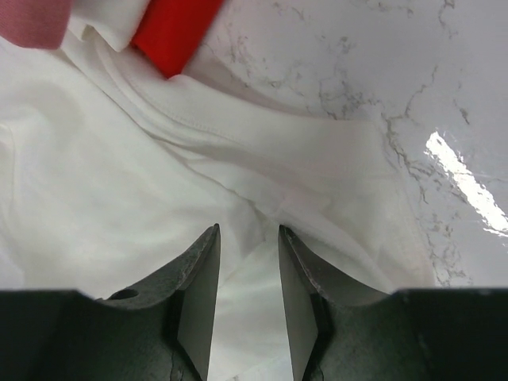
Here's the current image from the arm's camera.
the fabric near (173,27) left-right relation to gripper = left
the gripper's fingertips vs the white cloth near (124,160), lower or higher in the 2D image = lower
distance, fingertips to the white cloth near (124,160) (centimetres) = 8.3
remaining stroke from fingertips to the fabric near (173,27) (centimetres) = 6.3
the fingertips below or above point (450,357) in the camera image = above
